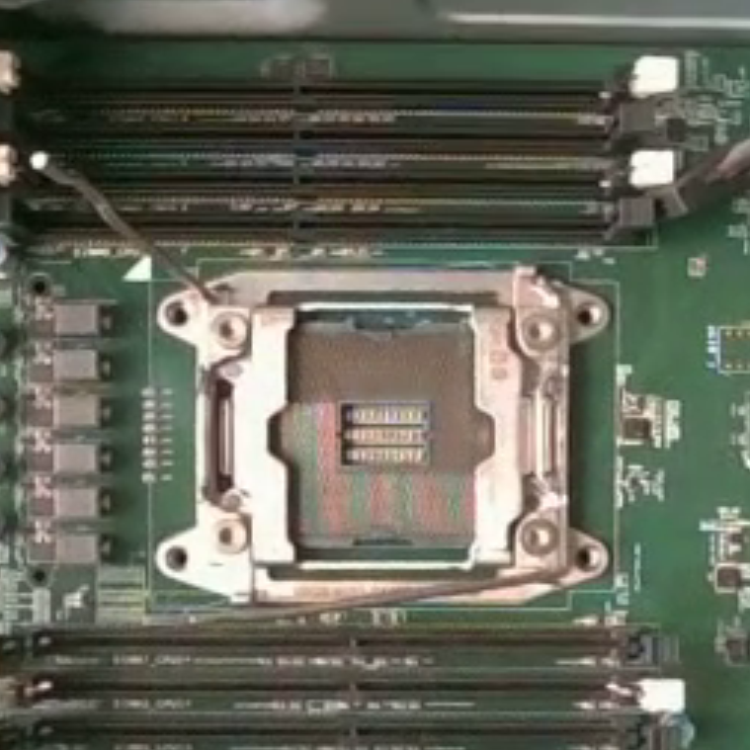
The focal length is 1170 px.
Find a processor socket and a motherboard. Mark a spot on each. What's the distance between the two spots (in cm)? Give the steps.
Processor socket: at (380, 401), depth ~ 26.7 cm
Motherboard: at (333, 555), depth ~ 26.8 cm
Difference across the image ~ 3.7 cm
Depth difference = 26.8 - 26.7 = 0.1 cm
Distance = sqrt(difference across the image**2 + depth difference**2) = sqrt(3.7**2 + 0.1**2) = 3.7 cm
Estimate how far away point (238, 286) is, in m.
0.266
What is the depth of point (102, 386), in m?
0.268
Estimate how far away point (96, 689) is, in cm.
26.7
